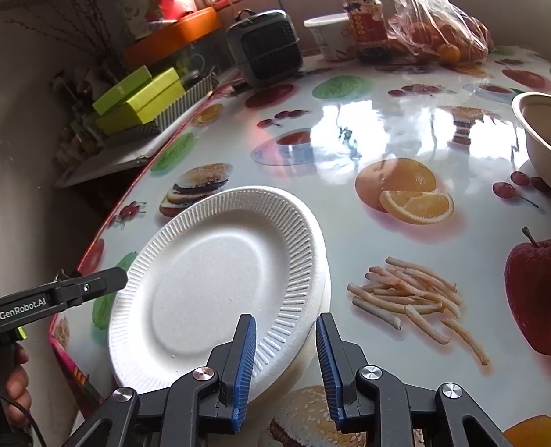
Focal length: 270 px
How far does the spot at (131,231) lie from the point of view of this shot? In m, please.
0.297 m
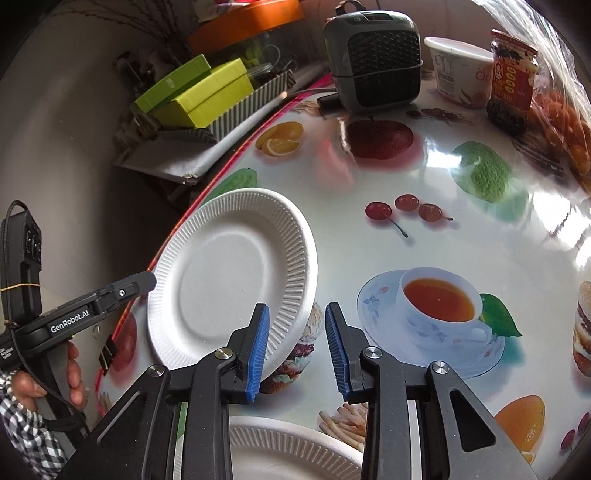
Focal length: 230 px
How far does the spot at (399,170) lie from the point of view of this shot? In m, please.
0.180 m
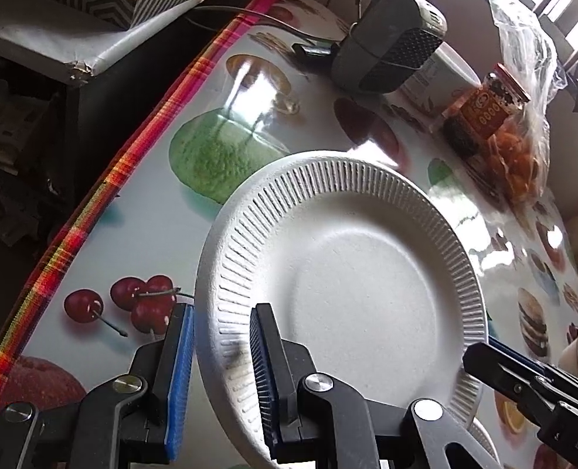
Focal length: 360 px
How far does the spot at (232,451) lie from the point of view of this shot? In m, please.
0.151 m
